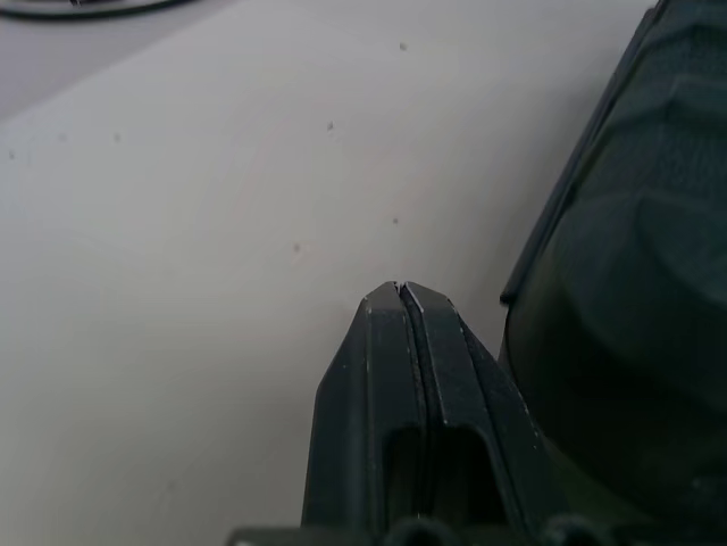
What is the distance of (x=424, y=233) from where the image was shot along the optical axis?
0.473 ft

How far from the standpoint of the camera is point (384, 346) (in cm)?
6.9

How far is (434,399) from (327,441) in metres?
0.016

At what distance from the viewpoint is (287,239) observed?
151mm

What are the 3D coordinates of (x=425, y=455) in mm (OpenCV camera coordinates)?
(9, 24, 61)

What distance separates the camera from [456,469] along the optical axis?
61 mm

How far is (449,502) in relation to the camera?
6.3 cm

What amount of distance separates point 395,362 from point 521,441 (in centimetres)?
2.0

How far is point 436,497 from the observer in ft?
0.210

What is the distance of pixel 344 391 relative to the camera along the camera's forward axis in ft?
0.209

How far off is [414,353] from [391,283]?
2.7 cm

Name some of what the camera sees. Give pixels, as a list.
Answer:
- case wall (636, 286)

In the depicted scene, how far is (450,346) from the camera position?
0.070 m

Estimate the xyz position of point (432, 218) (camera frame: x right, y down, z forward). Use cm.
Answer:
(2.3, -1.9, 14.8)
